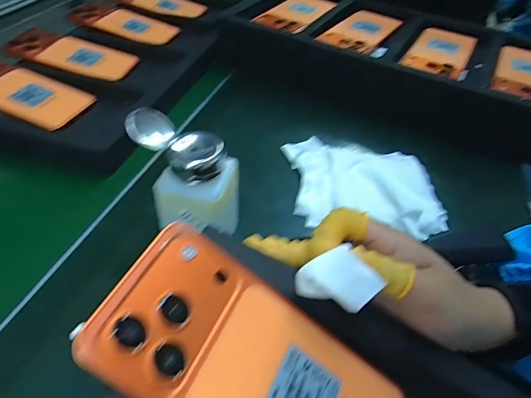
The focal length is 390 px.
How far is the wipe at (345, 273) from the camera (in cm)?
19.5
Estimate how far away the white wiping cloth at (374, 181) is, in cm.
40.2
